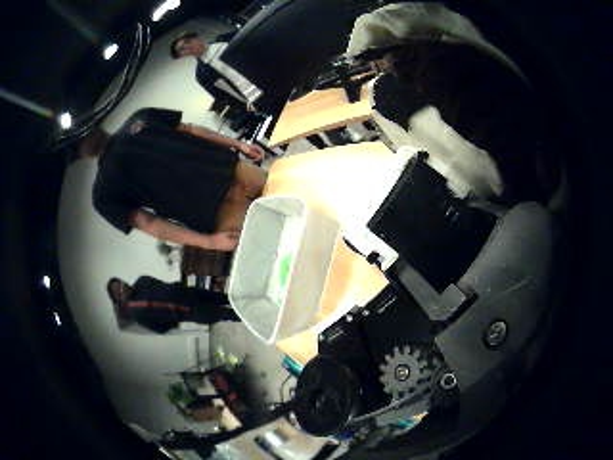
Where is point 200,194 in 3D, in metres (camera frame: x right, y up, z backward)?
(-0.400, 0.122, -0.477)

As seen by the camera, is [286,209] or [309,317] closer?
[309,317]

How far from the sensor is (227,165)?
541mm

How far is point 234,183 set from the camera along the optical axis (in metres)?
0.60

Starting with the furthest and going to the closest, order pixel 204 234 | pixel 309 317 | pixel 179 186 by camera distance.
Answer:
pixel 204 234, pixel 179 186, pixel 309 317

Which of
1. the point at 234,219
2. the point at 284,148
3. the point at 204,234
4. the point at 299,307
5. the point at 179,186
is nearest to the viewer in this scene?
the point at 299,307

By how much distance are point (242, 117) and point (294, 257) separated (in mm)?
2716

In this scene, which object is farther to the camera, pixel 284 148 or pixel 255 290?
pixel 284 148

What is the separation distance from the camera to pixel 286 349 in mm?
401

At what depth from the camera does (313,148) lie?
1686 mm

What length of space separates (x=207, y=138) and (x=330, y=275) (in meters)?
0.73

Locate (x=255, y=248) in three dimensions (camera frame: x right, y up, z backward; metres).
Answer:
(-0.158, -0.073, -0.459)

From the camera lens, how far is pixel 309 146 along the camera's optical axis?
174.5 cm

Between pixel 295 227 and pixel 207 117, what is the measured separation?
2942mm

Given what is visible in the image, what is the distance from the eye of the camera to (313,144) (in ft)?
4.51

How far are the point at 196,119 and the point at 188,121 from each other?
14.4 cm

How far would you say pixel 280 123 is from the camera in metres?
0.66

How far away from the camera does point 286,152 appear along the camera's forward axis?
2.04 meters

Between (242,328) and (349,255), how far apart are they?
2.20 meters

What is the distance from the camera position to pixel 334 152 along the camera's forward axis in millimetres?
476

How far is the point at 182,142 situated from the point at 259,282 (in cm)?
61.7

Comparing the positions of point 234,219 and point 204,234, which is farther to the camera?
point 234,219

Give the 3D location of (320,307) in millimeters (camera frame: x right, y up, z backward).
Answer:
(48, -230, -373)
